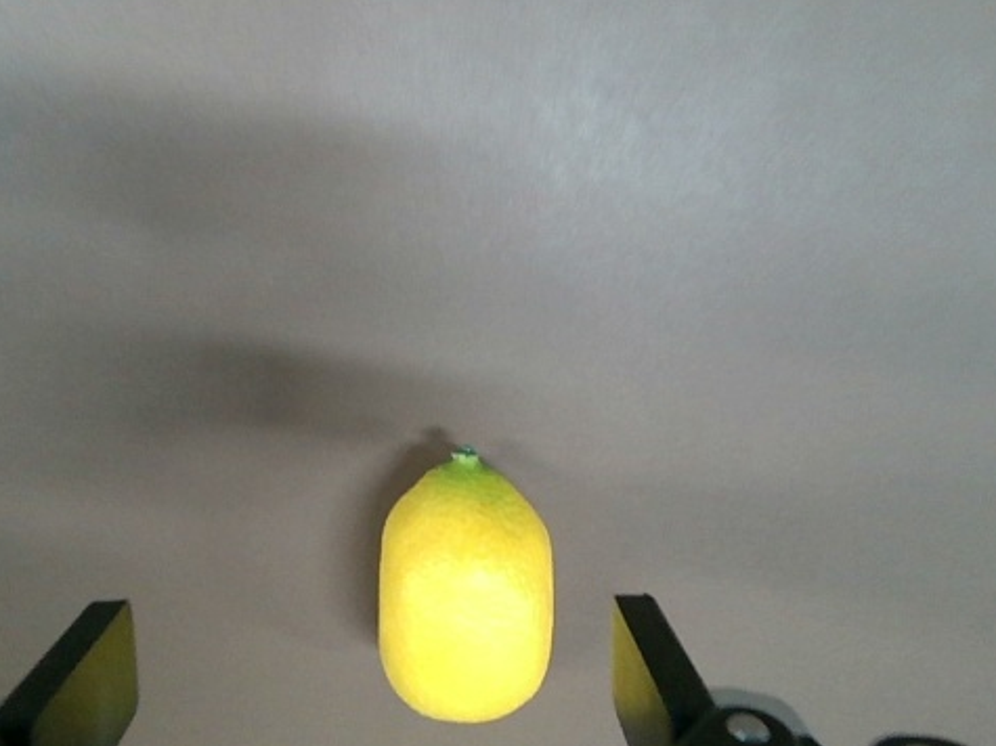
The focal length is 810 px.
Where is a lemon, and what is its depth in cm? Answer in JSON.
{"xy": [466, 591], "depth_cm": 23.6}
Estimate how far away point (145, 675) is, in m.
0.31
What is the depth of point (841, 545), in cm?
30.0
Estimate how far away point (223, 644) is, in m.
0.30
